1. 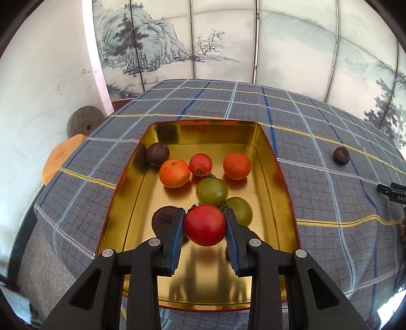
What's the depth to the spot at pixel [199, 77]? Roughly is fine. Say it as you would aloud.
Forty inches.
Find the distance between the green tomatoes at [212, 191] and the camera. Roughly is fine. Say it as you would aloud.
Seven inches.
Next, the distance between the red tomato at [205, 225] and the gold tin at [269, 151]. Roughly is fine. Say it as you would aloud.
Five inches.
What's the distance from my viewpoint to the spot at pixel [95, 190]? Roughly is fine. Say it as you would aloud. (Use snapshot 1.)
Eight inches.
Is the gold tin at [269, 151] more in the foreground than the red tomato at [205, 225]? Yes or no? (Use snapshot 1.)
No.
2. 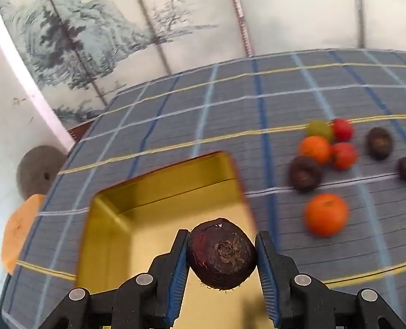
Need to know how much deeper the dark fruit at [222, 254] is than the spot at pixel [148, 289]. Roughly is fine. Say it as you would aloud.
One inch.
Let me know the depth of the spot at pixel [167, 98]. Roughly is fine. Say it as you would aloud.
Twenty inches.
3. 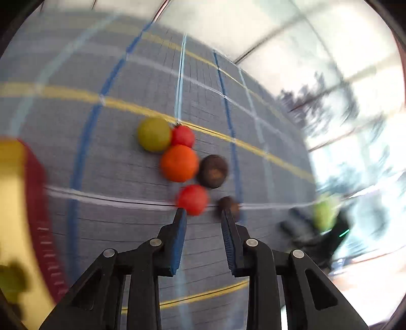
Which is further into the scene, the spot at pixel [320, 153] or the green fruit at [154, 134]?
The spot at pixel [320, 153].
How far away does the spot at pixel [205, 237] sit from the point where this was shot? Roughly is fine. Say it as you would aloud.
Seven inches.
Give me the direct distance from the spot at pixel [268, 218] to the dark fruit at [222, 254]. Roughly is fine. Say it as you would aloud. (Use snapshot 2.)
Five inches.
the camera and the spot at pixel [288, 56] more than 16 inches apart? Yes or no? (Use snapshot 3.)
Yes.
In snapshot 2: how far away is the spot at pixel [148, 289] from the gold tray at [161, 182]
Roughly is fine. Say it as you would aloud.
Eight inches.
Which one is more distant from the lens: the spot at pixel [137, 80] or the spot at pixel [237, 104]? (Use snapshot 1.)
The spot at pixel [137, 80].
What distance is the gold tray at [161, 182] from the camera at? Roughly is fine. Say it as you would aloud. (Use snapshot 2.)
Ten inches.
